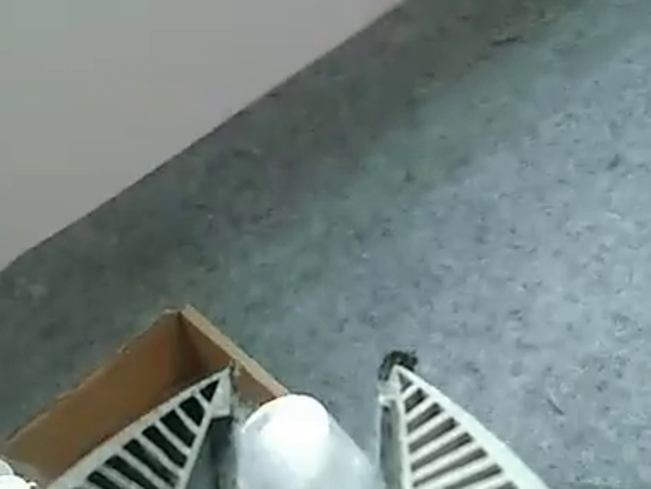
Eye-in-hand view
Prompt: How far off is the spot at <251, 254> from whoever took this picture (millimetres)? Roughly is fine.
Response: 439 mm.

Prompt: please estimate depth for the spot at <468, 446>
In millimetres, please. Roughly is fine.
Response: 106 mm.

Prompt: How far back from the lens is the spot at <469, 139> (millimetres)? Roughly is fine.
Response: 471 mm.

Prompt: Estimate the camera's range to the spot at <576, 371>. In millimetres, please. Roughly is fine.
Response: 352 mm.

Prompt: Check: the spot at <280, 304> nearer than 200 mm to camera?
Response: No.

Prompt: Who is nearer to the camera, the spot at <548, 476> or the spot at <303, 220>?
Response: The spot at <548, 476>.

